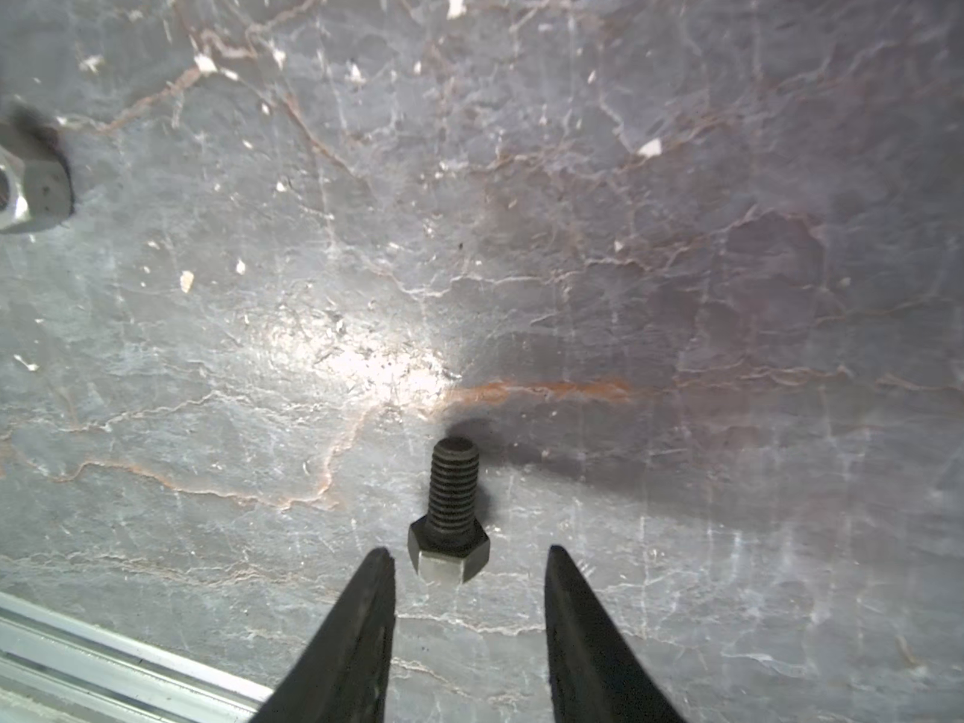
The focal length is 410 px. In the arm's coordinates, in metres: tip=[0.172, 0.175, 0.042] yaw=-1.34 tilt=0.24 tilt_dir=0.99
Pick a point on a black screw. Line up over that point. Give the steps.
Black screw: at (451, 513)
Going straight down, the gripper lands at: (478, 514)
Error right in the picture ≈ -0.007 m
Error up in the picture ≈ 0.002 m
Picture right, in the arm's axes = (cos(yaw), sin(yaw)) = (cos(-1.34), sin(-1.34)) = (0.229, -0.973)
Picture up, in the arm's axes = (-sin(yaw), cos(yaw)) = (0.973, 0.229)
Move = error right × picture right + error up × picture up = -0.007 × (0.229, -0.973) + 0.002 × (0.973, 0.229) = (0.000, 0.007) m
New position = tip + move = (0.172, 0.175) + (0.000, 0.007) = (0.172, 0.182) m
Distance to move = √(0.000² + 0.007²) = 0.007 m
Lined up before the move (within 0.02 m)? 0.007 < 0.02, so yes
